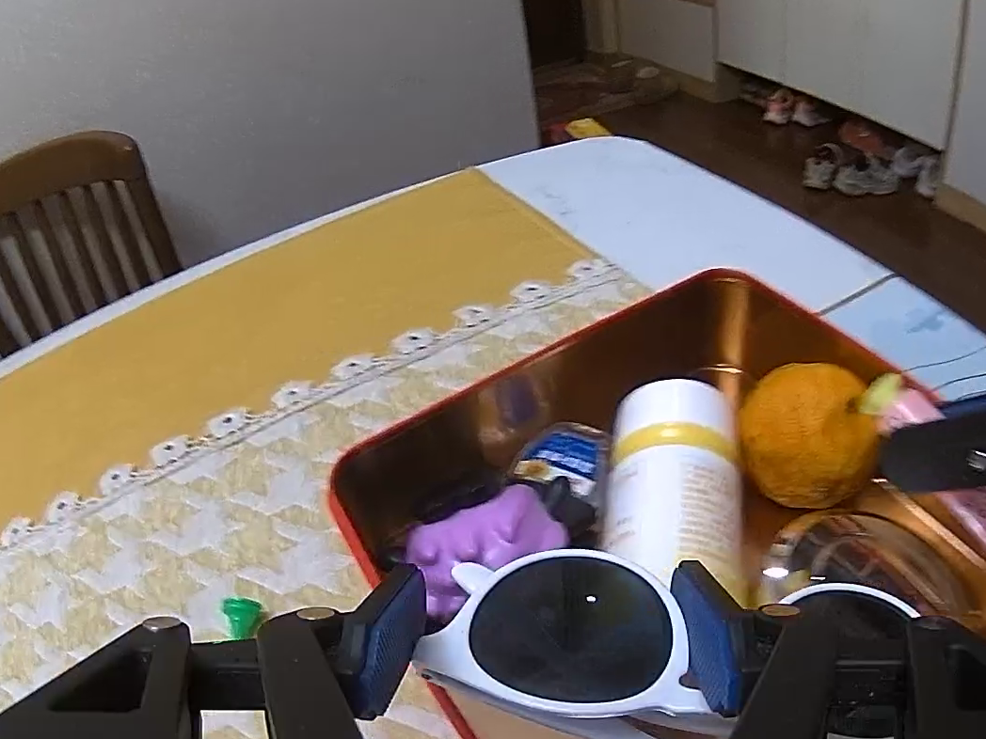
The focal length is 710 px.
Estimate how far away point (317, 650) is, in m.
0.090
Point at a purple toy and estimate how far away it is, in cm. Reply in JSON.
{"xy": [485, 541], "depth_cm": 20.6}
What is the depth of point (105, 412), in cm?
35.3
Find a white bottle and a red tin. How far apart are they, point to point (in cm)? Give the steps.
White bottle: at (676, 480), depth: about 21.6 cm
Red tin: at (518, 372), depth: about 25.2 cm
Offset in the image plane: about 6.2 cm
Depth offset = 25.2 - 21.6 = 3.6 cm
Total distance = sqrt(offset in the image plane^2 + depth offset^2) = sqrt(6.2^2 + 3.6^2) = 7.2 cm
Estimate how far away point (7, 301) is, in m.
0.912
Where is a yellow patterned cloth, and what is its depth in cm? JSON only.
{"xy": [133, 480], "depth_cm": 31.3}
